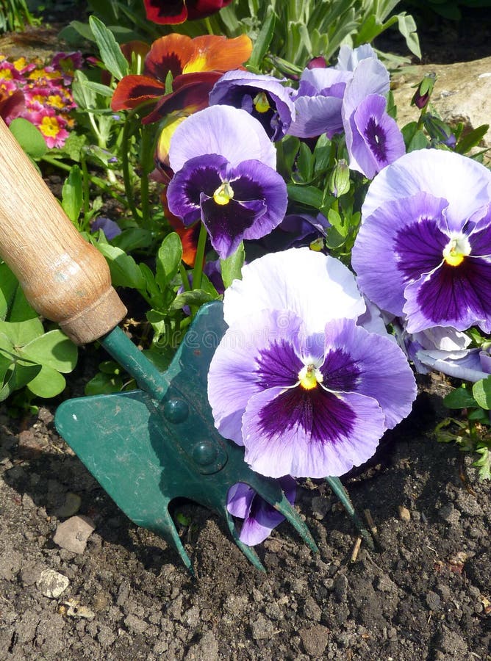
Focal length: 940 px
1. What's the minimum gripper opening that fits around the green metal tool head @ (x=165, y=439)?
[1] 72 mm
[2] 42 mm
1
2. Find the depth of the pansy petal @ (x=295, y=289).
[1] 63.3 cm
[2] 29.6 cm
2
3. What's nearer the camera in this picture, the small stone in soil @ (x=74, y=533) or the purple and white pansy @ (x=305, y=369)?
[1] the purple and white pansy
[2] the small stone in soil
1
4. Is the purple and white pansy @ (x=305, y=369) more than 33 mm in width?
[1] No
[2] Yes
2
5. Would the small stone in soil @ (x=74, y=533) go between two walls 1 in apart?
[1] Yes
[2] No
1
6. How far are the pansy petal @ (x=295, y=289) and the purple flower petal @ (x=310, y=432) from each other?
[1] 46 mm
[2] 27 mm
1
